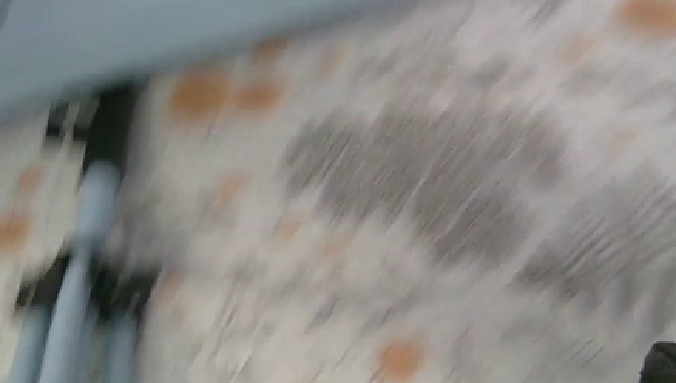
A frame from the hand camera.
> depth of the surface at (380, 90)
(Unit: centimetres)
39.9 centimetres
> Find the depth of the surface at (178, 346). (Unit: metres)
0.336 metres
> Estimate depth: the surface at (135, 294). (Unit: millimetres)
339 millimetres
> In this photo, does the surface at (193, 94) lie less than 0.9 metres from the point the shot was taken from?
yes
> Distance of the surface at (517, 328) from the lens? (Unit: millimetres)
312 millimetres
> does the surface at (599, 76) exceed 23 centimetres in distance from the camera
yes
